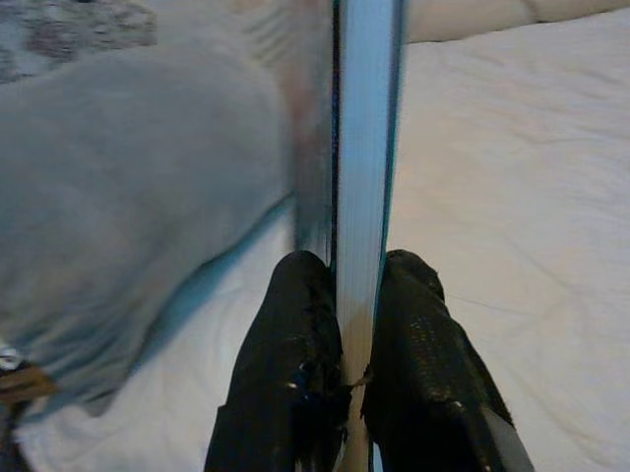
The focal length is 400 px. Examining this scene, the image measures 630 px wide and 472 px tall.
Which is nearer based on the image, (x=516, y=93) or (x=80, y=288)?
(x=80, y=288)

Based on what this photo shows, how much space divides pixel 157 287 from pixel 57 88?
0.579 feet

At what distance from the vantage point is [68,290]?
28.1cm

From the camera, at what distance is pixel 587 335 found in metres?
0.295

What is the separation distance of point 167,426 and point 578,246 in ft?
1.268

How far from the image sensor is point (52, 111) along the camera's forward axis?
29.9 cm

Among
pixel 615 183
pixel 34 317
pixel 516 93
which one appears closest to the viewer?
pixel 34 317

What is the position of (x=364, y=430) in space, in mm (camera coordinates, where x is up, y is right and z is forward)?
(-40, 10, 81)

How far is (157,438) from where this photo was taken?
30.4cm

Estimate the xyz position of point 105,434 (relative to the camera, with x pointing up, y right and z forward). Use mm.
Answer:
(-160, -166, 315)

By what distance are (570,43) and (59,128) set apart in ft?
3.066

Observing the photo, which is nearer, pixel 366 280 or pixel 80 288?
pixel 366 280

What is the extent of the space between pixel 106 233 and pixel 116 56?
162 millimetres

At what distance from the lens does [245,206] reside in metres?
0.420

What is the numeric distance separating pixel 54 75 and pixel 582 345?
1.490 feet

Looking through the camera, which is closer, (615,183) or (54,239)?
(54,239)

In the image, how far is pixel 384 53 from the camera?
0.066 m

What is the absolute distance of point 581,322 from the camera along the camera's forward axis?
0.305 m

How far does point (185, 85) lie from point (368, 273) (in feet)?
1.192

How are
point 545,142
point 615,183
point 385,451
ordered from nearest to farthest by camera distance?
point 385,451
point 615,183
point 545,142

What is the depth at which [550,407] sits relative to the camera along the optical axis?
262mm

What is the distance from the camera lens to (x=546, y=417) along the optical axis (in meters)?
0.258

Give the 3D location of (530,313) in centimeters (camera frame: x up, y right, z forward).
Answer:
(-6.5, 17.2, 31.8)
